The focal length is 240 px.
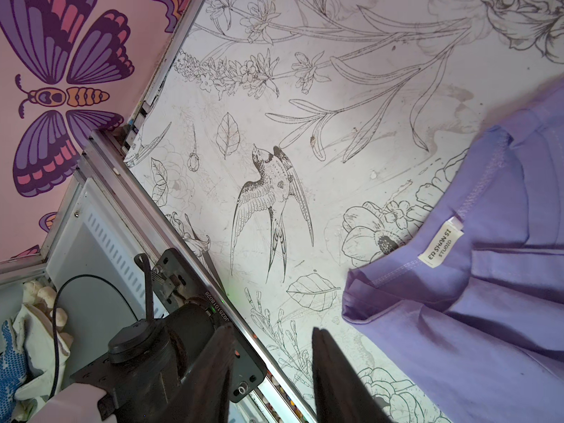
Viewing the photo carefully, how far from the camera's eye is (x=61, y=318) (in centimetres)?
41.2

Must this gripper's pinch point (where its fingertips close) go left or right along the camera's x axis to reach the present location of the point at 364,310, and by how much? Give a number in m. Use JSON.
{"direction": "right", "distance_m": 0.083}

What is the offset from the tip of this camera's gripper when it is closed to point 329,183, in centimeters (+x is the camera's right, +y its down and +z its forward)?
(5.1, -7.6, 15.0)

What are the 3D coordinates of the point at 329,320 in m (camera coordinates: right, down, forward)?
(0.050, 0.110, 0.262)

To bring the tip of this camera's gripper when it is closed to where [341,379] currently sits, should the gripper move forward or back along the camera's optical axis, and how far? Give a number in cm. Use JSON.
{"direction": "back", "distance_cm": 2.6}

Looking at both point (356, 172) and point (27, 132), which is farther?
point (27, 132)

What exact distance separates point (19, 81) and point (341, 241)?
0.39 metres

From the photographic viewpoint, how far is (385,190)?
22.9 cm

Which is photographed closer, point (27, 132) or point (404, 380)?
point (404, 380)

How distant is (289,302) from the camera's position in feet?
0.90

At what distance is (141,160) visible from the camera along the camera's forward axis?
1.077 ft

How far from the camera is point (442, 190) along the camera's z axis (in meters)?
0.21

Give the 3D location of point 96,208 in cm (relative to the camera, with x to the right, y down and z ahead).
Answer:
(-29.6, -0.5, 36.8)

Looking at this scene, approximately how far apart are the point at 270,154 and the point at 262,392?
0.27 metres

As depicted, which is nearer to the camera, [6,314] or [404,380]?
[404,380]

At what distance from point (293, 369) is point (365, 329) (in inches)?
4.38

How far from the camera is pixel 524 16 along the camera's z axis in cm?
18.3

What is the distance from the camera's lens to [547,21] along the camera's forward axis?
0.18 metres

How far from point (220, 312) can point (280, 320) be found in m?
0.08

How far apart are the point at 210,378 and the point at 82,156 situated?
44.5 cm

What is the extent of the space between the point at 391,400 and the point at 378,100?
27.9 cm

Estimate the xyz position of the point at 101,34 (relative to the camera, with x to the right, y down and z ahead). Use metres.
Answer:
(-0.220, -0.203, 0.278)

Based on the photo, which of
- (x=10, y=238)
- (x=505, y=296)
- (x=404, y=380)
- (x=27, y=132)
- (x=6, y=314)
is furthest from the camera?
(x=6, y=314)

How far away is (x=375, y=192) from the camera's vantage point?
0.760 feet

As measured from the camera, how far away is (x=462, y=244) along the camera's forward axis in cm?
21.2

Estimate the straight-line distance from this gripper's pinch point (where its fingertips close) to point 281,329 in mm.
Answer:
204

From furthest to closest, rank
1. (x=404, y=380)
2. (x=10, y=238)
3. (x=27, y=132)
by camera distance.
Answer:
(x=10, y=238), (x=27, y=132), (x=404, y=380)
